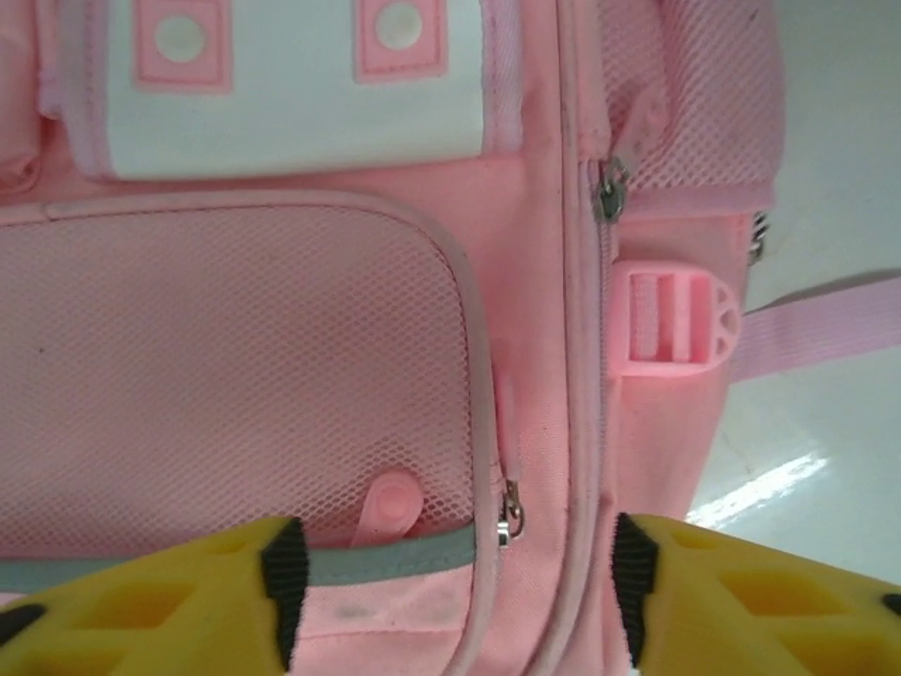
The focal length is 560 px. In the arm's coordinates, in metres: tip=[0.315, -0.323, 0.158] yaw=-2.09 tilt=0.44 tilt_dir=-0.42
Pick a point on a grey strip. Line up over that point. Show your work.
Grey strip: pixel (445, 552)
Going straight down, the gripper lands at: (468, 474)
Offset right in the image ≈ -0.007 m
Offset up in the image ≈ -0.019 m
Image right, in the arm's axes = (cos(yaw), sin(yaw)) = (cos(-2.09), sin(-2.09)) = (-0.496, -0.868)
Image up, in the arm's axes = (-sin(yaw), cos(yaw)) = (0.868, -0.496)
Move = offset right · image right + offset up · image up = -0.007 · (-0.496, -0.868) + (-0.019) · (0.868, -0.496) = (-0.013, 0.015) m
New position = tip + move = (0.315, -0.323) + (-0.013, 0.015) = (0.302, -0.308) m
Length of the move = √((-0.013)² + 0.015²) = 0.01985 m
Lined up to begin with (within 0.02 m)? 0.01985 < 0.02, so yes
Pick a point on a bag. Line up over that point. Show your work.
Bag: pixel (380, 271)
Going straight down, the gripper lands at: (468, 474)
Offset right in the image ≈ -0.022 m
Offset up in the image ≈ 0.051 m
Image right, in the arm's axes = (cos(yaw), sin(yaw)) = (cos(-2.09), sin(-2.09)) = (-0.496, -0.868)
Image up, in the arm's axes = (-sin(yaw), cos(yaw)) = (0.868, -0.496)
Move = offset right · image right + offset up · image up = -0.022 · (-0.496, -0.868) + 0.051 · (0.868, -0.496) = (0.055, -0.006) m
New position = tip + move = (0.315, -0.323) + (0.055, -0.006) = (0.370, -0.329) m
Length of the move = √(0.055² + (-0.006)²) = 0.055 m
Lined up to begin with (within 0.02 m)? 0.055 ≥ 0.02, so no
